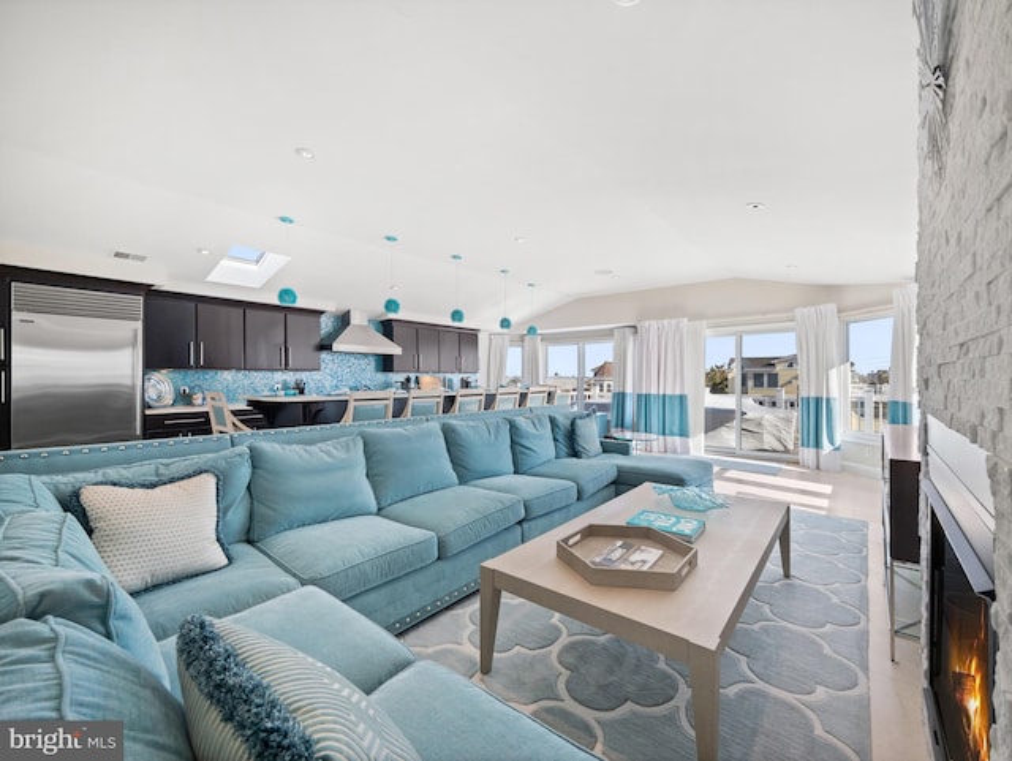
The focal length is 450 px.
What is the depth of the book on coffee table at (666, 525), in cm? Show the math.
Edge pixels: (633, 515), (703, 532)
Physical size ≈ 33.9 cm
Apparent size = sqrt((703 - 633)^2 + (532 - 515)^2) = 72 px
Distance = focal length * physical size / apparent size = 450 * 33.9 / 72 = 211.9 cm
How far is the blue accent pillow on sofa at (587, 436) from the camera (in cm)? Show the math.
Edge pixels: (582, 415), (589, 458)
Physical size ≈ 37.8 cm
Apparent size = sqrt((589 - 582)^2 + (458 - 415)^2) = 44 px
Distance = focal length * physical size / apparent size = 450 * 37.8 / 44 = 386.6 cm
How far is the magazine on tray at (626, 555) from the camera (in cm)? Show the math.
Edge pixels: (594, 556), (660, 558)
Physical size ≈ 26.2 cm
Apparent size = sqrt((660 - 594)^2 + (558 - 556)^2) = 66 px
Distance = focal length * physical size / apparent size = 450 * 26.2 / 66 = 178.6 cm
